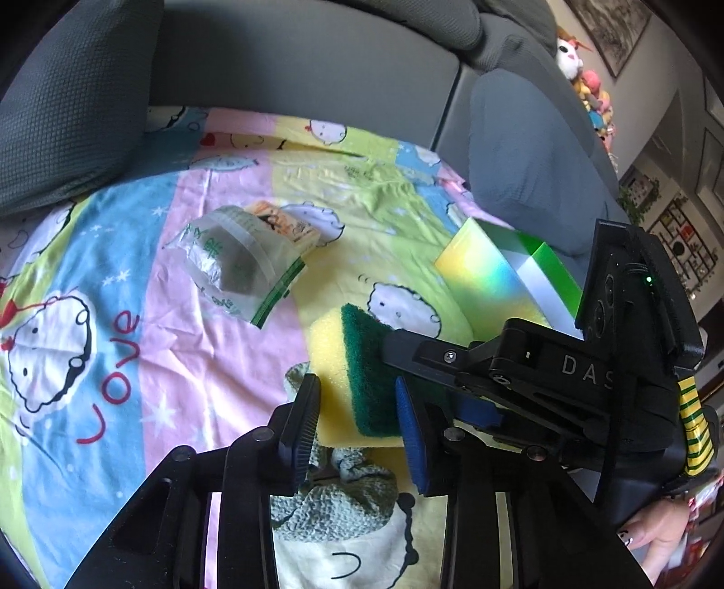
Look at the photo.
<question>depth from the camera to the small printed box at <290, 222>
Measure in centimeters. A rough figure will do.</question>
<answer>23 centimeters</answer>
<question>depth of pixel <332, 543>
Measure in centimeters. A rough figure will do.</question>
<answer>11 centimeters</answer>
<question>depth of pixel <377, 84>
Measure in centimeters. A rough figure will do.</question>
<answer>40 centimeters</answer>
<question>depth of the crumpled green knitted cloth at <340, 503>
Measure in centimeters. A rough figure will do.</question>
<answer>10 centimeters</answer>
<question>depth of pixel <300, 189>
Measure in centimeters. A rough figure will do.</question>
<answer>31 centimeters</answer>
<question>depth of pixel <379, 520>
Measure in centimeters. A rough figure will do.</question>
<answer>11 centimeters</answer>
